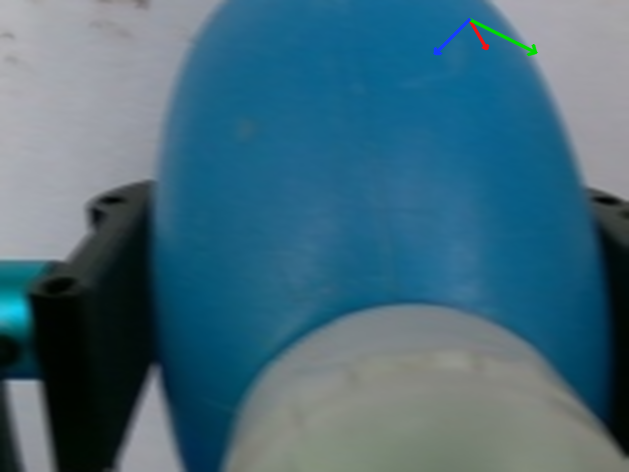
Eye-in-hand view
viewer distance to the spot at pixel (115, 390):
84 millimetres.
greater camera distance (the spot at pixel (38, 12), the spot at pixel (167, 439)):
The spot at pixel (167, 439).
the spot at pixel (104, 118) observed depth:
219 millimetres.
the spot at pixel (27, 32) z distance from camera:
211 millimetres.
